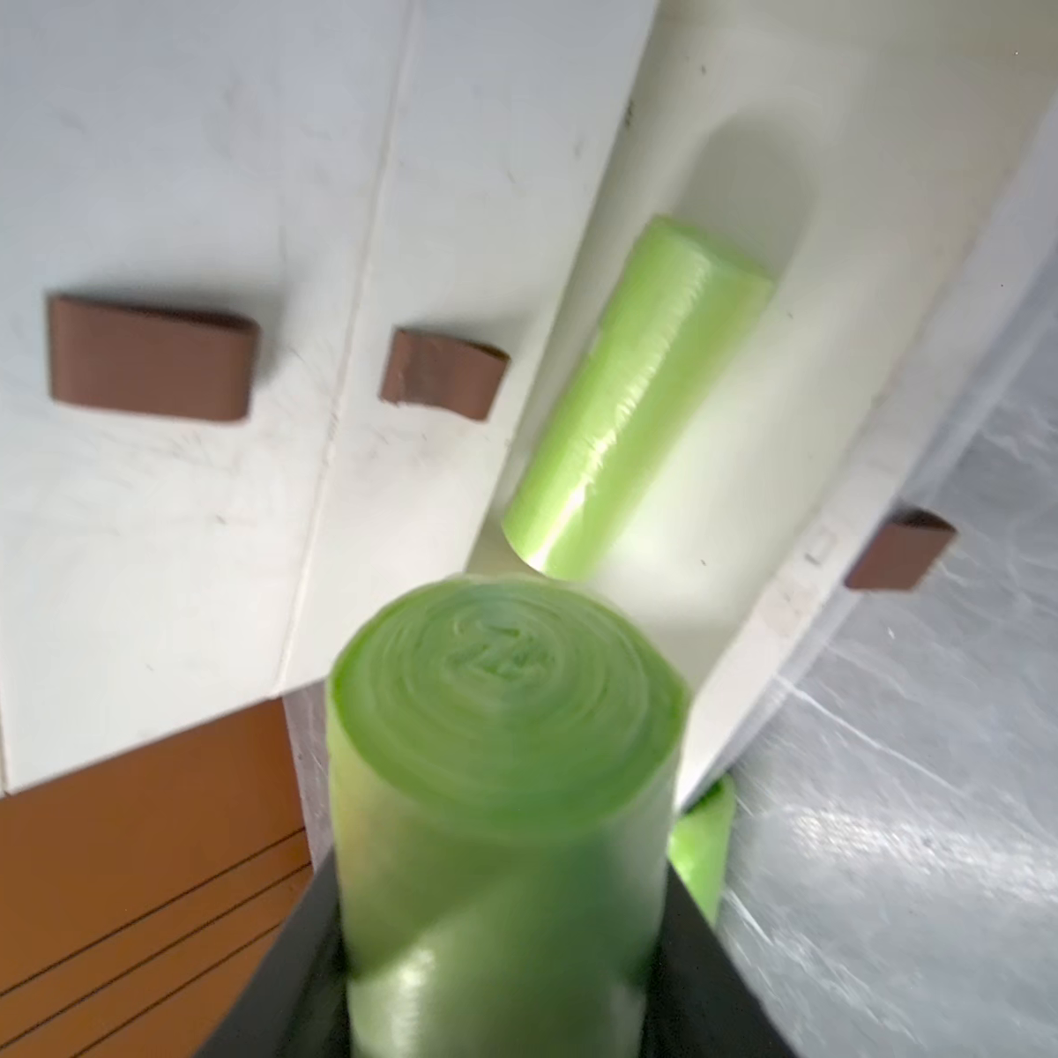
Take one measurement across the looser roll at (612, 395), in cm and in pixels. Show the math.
Real size ≈ 4.4 cm
Edge pixels: (576, 374), (678, 434)
Apparent size = √((678 − 576)² + (434 − 374)²) = 118 px
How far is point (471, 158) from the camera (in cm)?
14.9
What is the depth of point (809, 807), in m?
0.24
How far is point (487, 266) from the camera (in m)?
0.17
